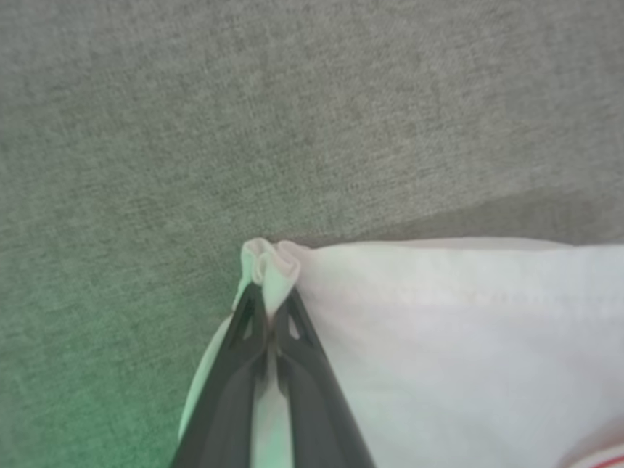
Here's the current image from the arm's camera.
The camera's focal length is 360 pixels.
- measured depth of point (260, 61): 0.09 meters.
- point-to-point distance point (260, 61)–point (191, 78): 0.02 meters.
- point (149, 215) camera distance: 0.09 meters.
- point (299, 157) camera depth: 0.09 meters.
